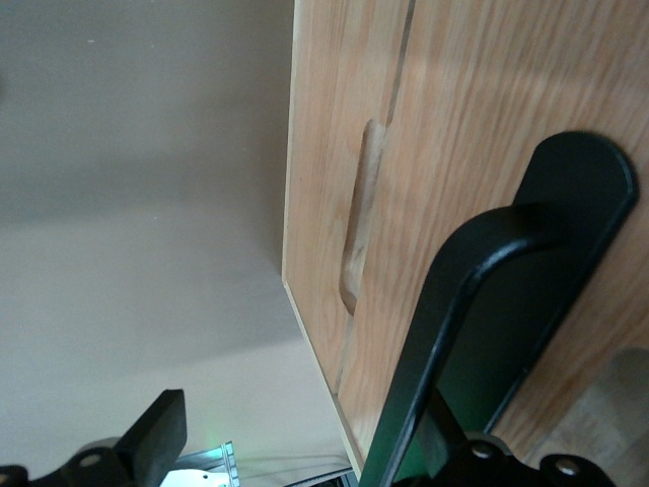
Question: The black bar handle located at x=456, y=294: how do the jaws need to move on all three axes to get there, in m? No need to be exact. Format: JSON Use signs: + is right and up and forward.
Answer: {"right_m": 0.04, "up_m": 0.05, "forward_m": -0.06}

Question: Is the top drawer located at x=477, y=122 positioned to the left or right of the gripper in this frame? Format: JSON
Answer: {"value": "right"}

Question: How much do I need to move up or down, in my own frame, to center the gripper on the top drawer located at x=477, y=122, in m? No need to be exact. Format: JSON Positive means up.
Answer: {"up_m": 0.10}

